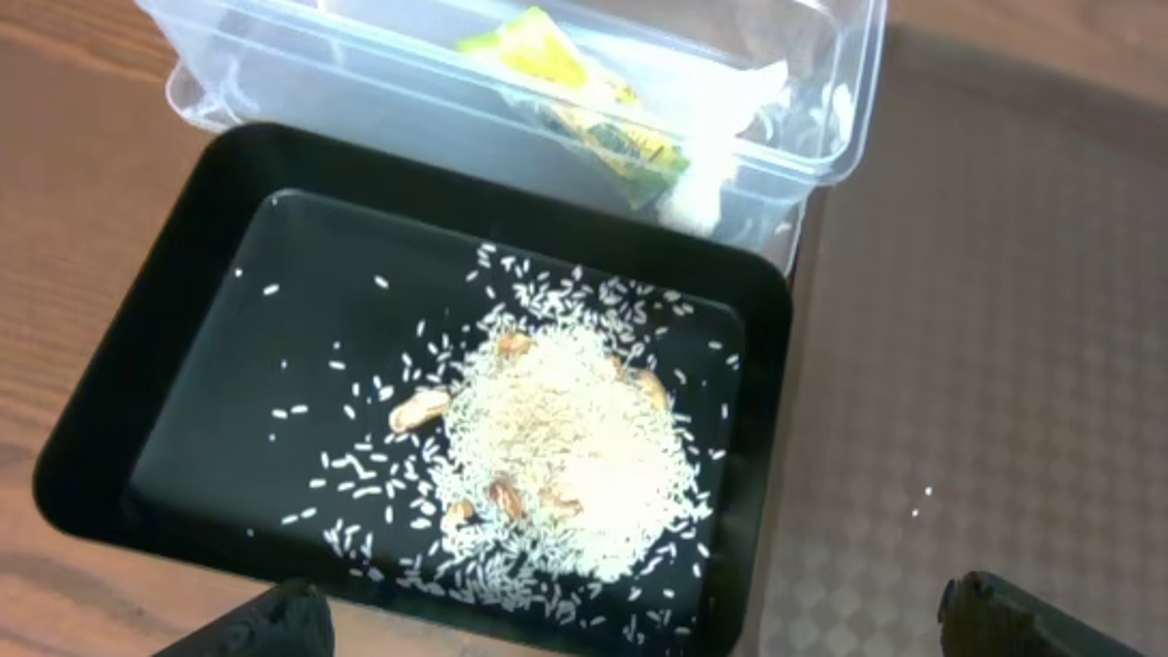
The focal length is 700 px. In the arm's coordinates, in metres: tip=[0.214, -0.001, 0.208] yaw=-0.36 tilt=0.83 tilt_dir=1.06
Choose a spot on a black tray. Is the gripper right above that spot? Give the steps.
Black tray: at (177, 469)
Going straight down, the gripper lands at: (545, 622)
Offset right in the picture ≈ -0.160 m
Offset up in the picture ≈ 0.058 m
Picture right, in the arm's axes = (cos(yaw), sin(yaw)) = (cos(-0.36), sin(-0.36)) = (0.936, -0.352)
Picture up, in the arm's axes = (-sin(yaw), cos(yaw)) = (0.352, 0.936)
Move = offset right · picture right + offset up · picture up = -0.160 · (0.936, -0.352) + 0.058 · (0.352, 0.936) = (-0.129, 0.111) m
Target = tip + move = (0.214, -0.001) + (-0.129, 0.111) = (0.085, 0.110) m
Length of the move = √((-0.129)² + 0.111²) = 0.170 m
Lined up (within 0.02 m)? 0.170 ≥ 0.02, so no
